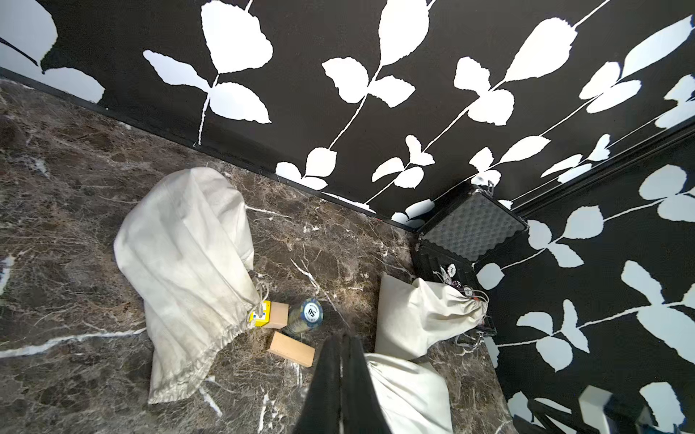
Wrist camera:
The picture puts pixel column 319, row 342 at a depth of 421 mm.
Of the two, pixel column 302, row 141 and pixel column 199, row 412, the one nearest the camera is pixel column 199, row 412.
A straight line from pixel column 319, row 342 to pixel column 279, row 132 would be 377 mm long.
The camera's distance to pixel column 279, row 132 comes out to 492 mm.
